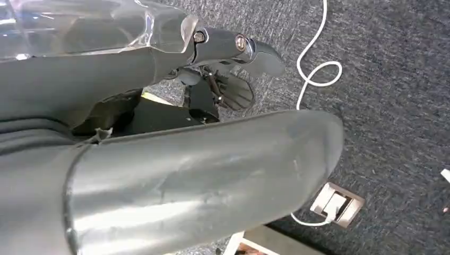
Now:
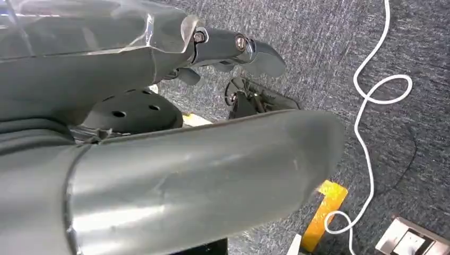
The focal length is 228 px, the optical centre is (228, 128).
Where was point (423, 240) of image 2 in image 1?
[345, 199]
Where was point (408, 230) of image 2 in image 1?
[335, 192]
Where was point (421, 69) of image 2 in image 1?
[348, 57]
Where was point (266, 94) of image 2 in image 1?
[220, 74]
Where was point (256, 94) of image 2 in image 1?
[210, 74]
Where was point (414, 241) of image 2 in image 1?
[339, 201]
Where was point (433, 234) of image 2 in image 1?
[352, 194]
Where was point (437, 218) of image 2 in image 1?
[355, 180]
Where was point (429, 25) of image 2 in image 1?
[355, 20]
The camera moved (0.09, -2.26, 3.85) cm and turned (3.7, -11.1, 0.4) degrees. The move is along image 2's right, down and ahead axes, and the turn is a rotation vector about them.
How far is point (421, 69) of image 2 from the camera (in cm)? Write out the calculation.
Same point in image 1: (348, 57)
Lens distortion: small
Corrected for the turn = (348, 57) rotated by (-3.7, 11.1, -0.4) degrees = (408, 63)
Parallax in x = 408 - 421 = -13 px
Pixels from centre = 408 - 228 = 180 px
Depth = (focal length * move right - pixels from centre * move ahead) / parallax = (228 * 0.09 - 180 * 3.85) / (-13) = (20.52 - 693) / (-13) = -672.48 / (-13) = 51.7 cm
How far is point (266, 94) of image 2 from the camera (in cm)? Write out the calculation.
Same point in image 1: (220, 74)
Lens distortion: small
Corrected for the turn = (220, 74) rotated by (-3.7, 11.1, -0.4) degrees = (264, 89)
Parallax in y = 89 - 94 = -5 px, too small to triangulate
Estimated depth ≈ 67.2 cm
